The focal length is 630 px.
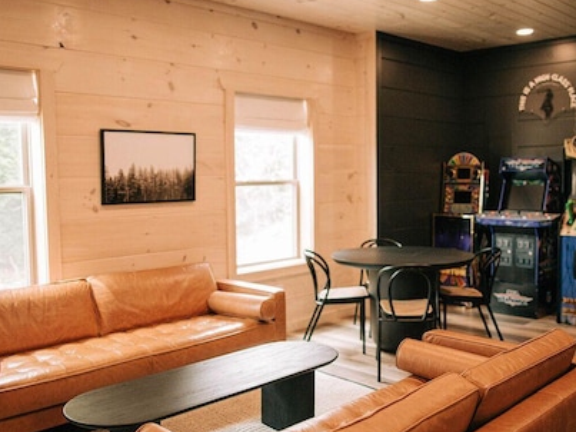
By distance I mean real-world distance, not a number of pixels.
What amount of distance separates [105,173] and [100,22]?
102cm

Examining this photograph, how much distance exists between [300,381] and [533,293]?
10.9ft

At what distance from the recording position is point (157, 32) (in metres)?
4.62

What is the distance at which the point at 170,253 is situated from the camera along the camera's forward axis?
188 inches

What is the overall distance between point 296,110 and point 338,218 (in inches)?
43.7

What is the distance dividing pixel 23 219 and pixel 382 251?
2.68 m

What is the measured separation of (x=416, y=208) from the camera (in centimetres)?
648

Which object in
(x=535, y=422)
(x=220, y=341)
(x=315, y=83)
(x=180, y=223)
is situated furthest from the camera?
(x=315, y=83)

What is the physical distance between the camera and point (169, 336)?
156 inches

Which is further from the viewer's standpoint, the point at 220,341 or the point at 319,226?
the point at 319,226

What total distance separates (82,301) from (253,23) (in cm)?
264

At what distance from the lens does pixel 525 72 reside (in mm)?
6589

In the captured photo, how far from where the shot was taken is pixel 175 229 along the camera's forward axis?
189 inches

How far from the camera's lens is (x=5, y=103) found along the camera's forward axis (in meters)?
3.90

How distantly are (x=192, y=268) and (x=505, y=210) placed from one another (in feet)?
10.8

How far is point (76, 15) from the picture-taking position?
4199 millimetres

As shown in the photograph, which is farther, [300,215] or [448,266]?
[300,215]

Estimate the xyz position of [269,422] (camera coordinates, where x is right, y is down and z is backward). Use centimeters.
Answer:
(-10, 117, -356)

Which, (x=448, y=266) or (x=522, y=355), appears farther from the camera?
(x=448, y=266)

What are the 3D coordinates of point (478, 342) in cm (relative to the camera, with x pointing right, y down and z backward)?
(86, 57, -282)

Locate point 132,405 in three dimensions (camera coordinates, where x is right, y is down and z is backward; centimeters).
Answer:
(-66, 80, -269)

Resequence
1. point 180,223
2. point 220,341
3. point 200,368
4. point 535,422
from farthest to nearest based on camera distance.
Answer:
1. point 180,223
2. point 220,341
3. point 200,368
4. point 535,422

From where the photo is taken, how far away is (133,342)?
3.83 meters
